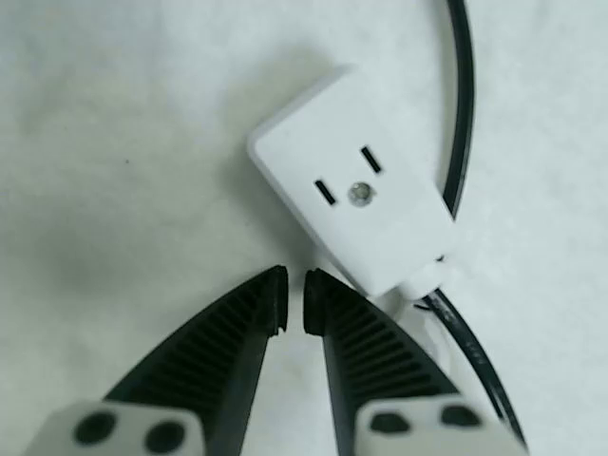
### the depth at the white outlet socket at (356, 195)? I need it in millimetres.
110 millimetres

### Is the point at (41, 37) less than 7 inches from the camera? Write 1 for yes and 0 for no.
1

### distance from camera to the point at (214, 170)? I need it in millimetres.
123 millimetres

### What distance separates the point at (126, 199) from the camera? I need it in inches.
5.0 inches

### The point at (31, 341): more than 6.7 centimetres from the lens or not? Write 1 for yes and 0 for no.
1

